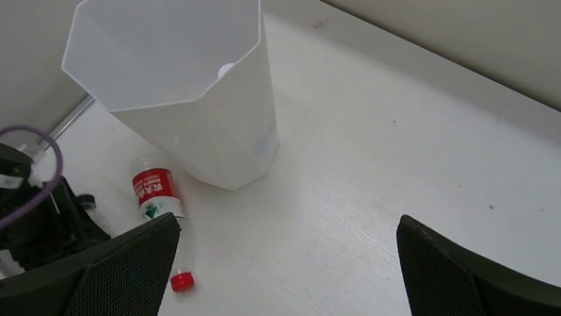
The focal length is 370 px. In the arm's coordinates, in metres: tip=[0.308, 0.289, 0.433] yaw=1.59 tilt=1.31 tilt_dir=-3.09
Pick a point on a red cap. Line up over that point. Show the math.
Red cap: at (183, 282)
Going straight down, the gripper lands at: (328, 311)
Error right in the image ≈ -0.206 m
Error up in the image ≈ 0.036 m
Image right, in the arm's axes = (cos(yaw), sin(yaw)) = (cos(1.59), sin(1.59)) = (-0.019, 1.000)
Image up, in the arm's axes = (-sin(yaw), cos(yaw)) = (-1.000, -0.019)
Move = error right × image right + error up × image up = -0.206 × (-0.019, 1.000) + 0.036 × (-1.000, -0.019) = (-0.032, -0.207) m
Goal = tip + move = (0.308, 0.289) + (-0.032, -0.207) = (0.276, 0.082) m
Length of the move = √((-0.032)² + (-0.207)²) = 0.209 m
Lined up to begin with (within 0.02 m)? 0.209 ≥ 0.02, so no
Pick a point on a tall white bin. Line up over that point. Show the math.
Tall white bin: at (174, 21)
Going straight down, the gripper lands at: (328, 311)
Error right in the image ≈ -0.187 m
Error up in the image ≈ 0.345 m
Image right, in the arm's axes = (cos(yaw), sin(yaw)) = (cos(1.59), sin(1.59)) = (-0.019, 1.000)
Image up, in the arm's axes = (-sin(yaw), cos(yaw)) = (-1.000, -0.019)
Move = error right × image right + error up × image up = -0.187 × (-0.019, 1.000) + 0.345 × (-1.000, -0.019) = (-0.341, -0.194) m
Goal = tip + move = (0.308, 0.289) + (-0.341, -0.194) = (-0.033, 0.095) m
Length of the move = √((-0.341)² + (-0.194)²) = 0.392 m
Lined up to begin with (within 0.02 m)? 0.392 ≥ 0.02, so no
